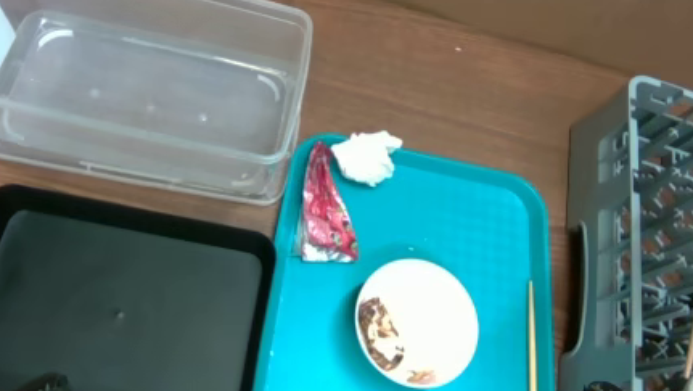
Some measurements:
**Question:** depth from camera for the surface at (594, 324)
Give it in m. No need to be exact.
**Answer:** 0.53 m.

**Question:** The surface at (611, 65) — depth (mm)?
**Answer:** 756 mm.

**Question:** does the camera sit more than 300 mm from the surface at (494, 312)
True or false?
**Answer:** True.

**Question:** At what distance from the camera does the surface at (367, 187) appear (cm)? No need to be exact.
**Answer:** 59 cm.

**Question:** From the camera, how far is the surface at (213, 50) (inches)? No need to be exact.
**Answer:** 24 in.

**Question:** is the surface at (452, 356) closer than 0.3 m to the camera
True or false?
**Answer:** False.

